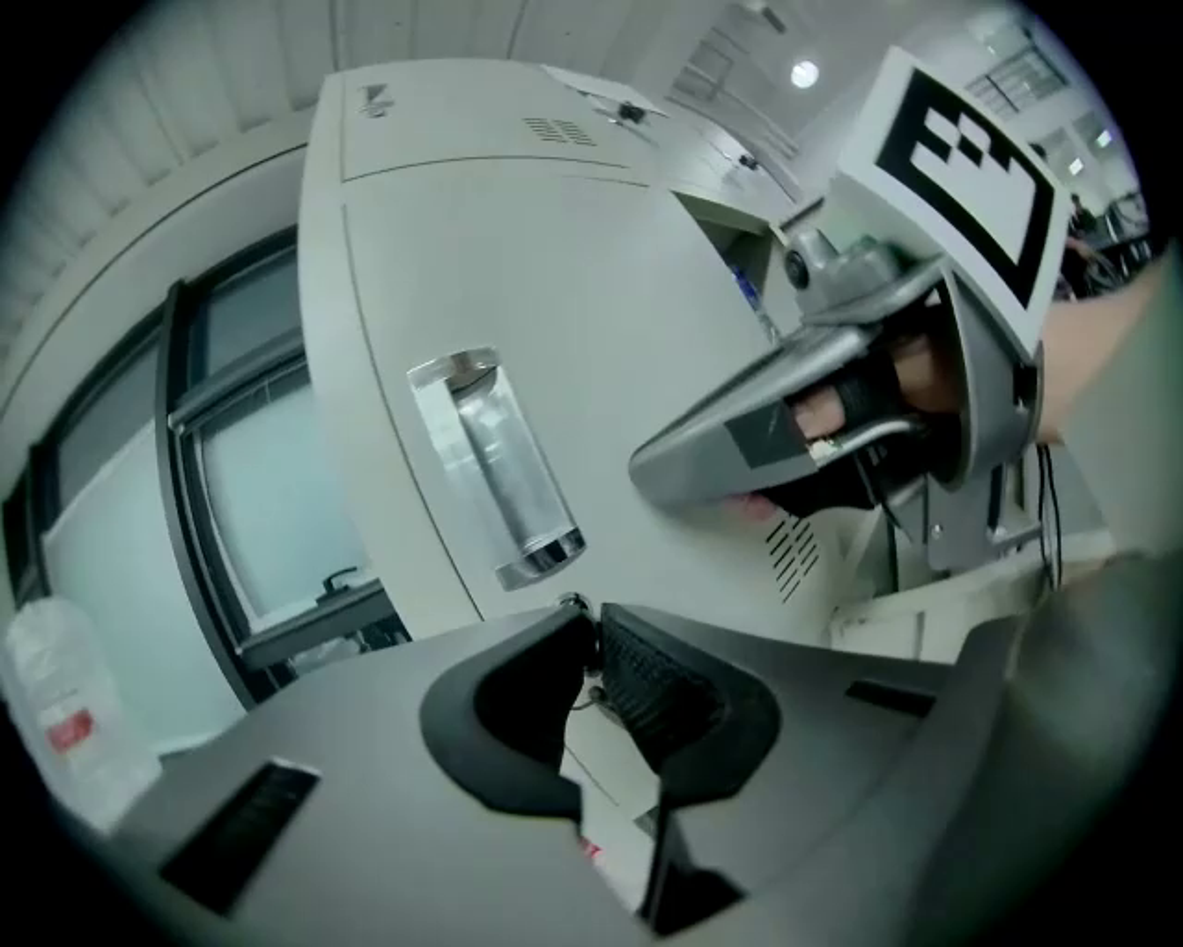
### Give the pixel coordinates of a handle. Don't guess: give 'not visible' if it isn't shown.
(x=501, y=461)

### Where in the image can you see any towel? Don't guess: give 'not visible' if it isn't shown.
not visible

